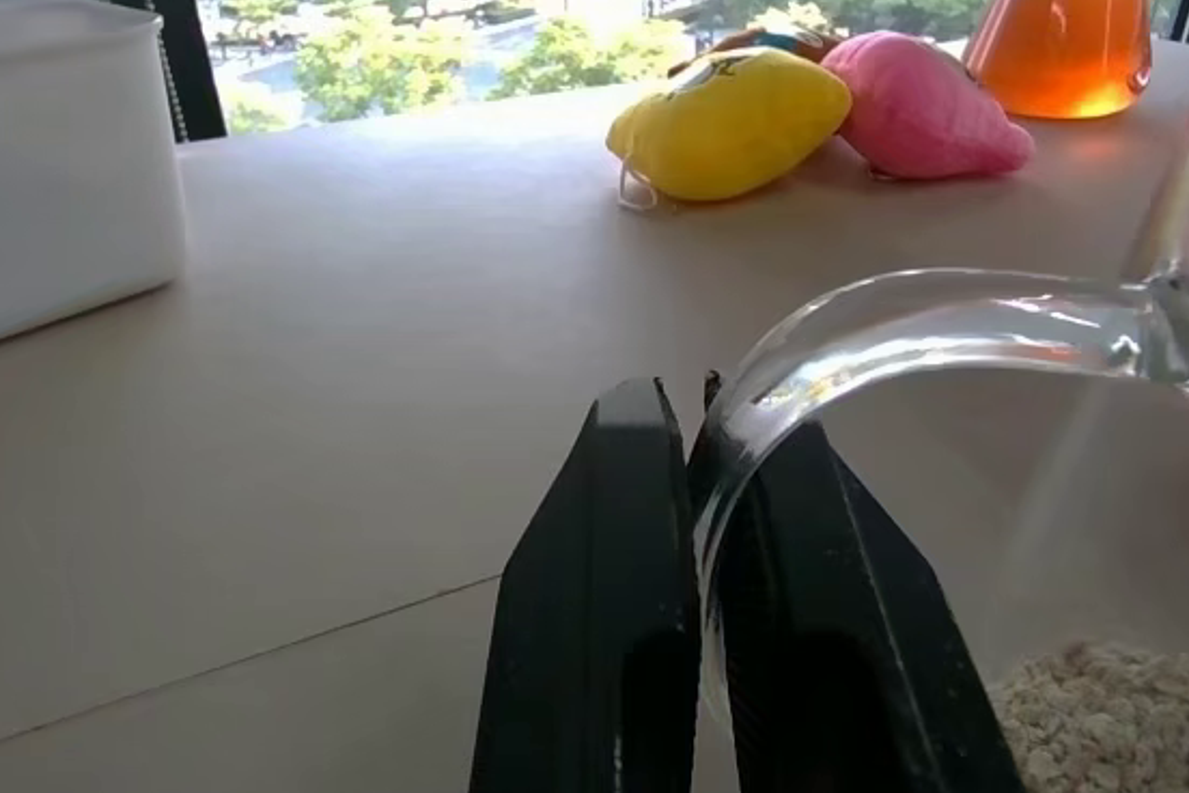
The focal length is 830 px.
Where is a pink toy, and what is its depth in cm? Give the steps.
Location: (920, 106)
Edge pixels: (840, 42), (974, 176)
Span in pixels = √((974 − 840)² + (176 − 42)²) = 190 px
True span ≈ 8.5 cm
Depth = focal length × true span ÷ span in pixels = 830 × 8.5 ÷ 190 = 37.1 cm
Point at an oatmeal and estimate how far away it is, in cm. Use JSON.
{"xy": [1140, 744], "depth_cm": 11.9}
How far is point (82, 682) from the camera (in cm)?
15.4
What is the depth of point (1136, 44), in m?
0.428
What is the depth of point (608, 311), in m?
0.276
